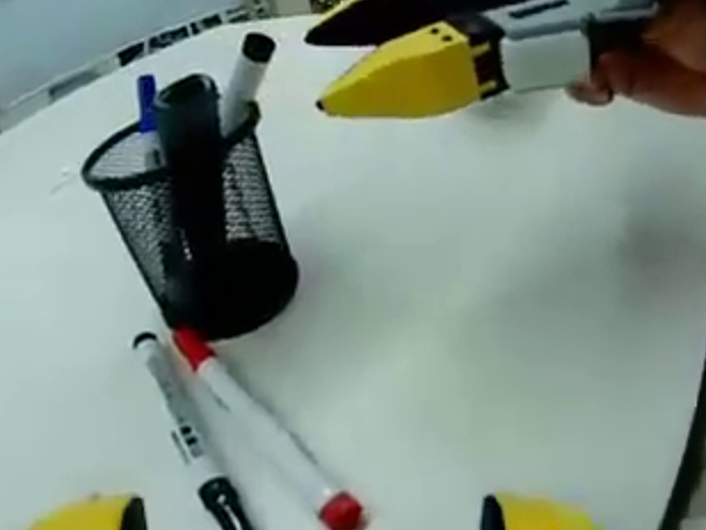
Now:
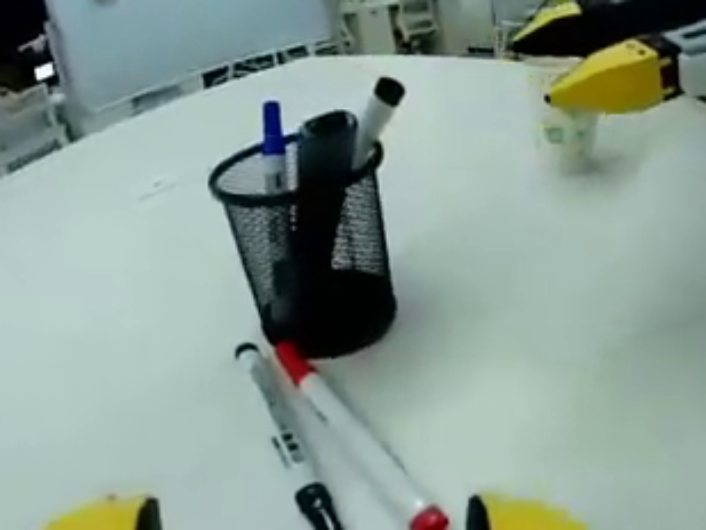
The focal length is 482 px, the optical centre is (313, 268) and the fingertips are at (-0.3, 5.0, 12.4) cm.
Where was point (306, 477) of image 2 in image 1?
[208, 472]
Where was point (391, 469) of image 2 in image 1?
[297, 455]
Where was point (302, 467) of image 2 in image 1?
[202, 461]
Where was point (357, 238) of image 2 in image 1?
[249, 208]
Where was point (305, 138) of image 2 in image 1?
[161, 109]
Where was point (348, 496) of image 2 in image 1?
[255, 489]
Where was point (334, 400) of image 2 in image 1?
[233, 385]
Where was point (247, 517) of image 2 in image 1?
[156, 516]
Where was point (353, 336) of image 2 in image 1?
[254, 312]
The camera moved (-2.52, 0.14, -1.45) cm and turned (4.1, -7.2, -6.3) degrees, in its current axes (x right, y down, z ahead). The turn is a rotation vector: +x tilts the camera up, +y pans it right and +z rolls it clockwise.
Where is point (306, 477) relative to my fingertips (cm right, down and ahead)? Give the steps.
Match in image 1: (208, 472)
Lens distortion: too large to triangulate
Depth ≈ 18.1 cm
Right of the camera ≈ -0.3 cm
Down from the camera ≈ 8.4 cm
Offset = (right, down, depth) - fingertips = (-0.3, 8.4, 18.1) - (-0.3, 5.0, 12.4) = (0.0, 3.4, 5.7) cm
Is that point where the fingertips would close? no
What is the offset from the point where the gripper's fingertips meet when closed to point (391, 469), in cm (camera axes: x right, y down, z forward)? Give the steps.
Match in image 1: (297, 455)
Lens distortion: too large to triangulate
Depth ≈ 17.6 cm
Right of the camera ≈ 3.1 cm
Down from the camera ≈ 7.9 cm
Offset = (right, down, depth) - fingertips = (3.1, 7.9, 17.6) - (-0.3, 5.0, 12.4) = (3.4, 2.9, 5.2) cm
Is that point where the fingertips would close? no
